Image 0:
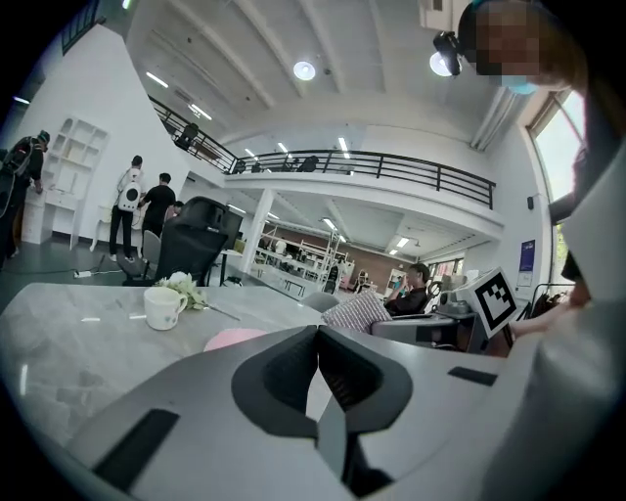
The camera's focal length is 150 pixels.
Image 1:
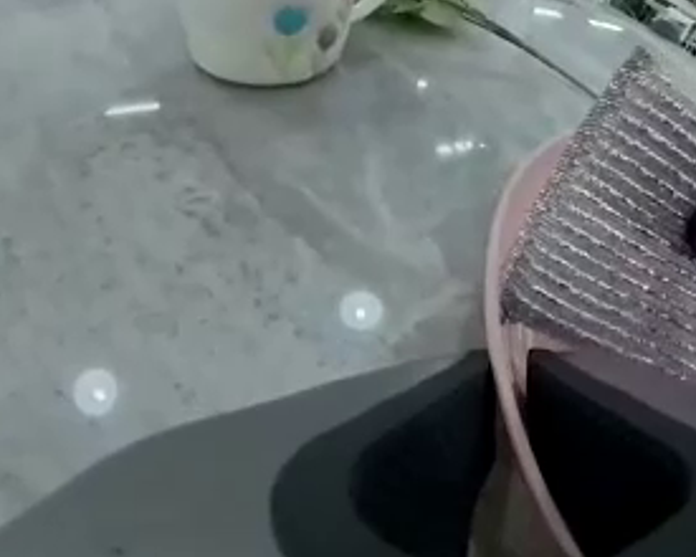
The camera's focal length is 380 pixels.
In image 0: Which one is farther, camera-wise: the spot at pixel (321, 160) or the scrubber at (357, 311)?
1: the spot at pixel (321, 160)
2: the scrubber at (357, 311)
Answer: 1
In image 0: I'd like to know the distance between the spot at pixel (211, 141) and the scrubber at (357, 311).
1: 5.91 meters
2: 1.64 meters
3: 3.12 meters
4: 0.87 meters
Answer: 1
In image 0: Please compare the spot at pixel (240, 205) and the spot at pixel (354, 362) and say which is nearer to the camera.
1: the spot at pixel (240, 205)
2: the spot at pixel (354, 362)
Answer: 2
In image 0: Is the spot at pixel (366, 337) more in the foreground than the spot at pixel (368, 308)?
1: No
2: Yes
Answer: 2
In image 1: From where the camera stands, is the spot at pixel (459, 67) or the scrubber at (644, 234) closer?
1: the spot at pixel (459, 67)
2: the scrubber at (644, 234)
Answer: 2
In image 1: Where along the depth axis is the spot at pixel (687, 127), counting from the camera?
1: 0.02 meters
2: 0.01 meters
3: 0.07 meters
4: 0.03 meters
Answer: 3
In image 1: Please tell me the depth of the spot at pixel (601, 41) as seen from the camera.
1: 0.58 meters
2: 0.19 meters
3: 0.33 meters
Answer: 3
